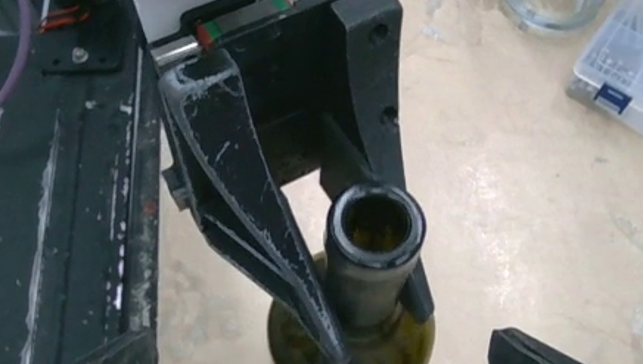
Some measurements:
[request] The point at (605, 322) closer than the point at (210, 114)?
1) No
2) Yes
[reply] 1
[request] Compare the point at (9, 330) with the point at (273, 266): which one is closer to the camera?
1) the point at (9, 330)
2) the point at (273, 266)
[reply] 2
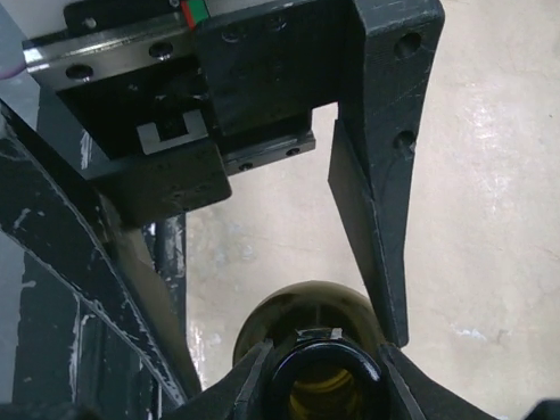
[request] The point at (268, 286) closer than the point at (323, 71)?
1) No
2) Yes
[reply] 1
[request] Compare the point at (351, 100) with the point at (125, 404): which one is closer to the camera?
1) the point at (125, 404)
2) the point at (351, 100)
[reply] 2
